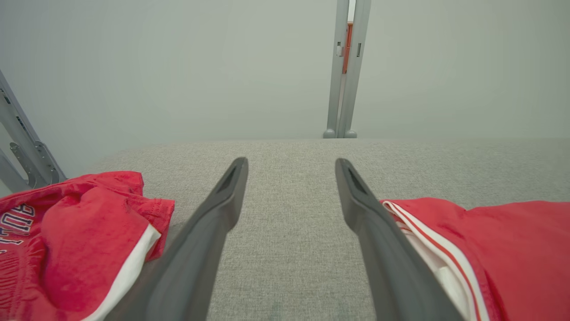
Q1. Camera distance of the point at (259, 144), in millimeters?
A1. About 382 mm.

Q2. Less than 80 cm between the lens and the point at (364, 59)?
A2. Yes.

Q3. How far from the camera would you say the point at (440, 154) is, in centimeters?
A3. About 34.1 cm.

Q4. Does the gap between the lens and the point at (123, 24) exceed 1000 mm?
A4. No.

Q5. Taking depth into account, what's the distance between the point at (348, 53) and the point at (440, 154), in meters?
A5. About 0.390 m.

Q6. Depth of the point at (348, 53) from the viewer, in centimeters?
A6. About 60.5 cm.

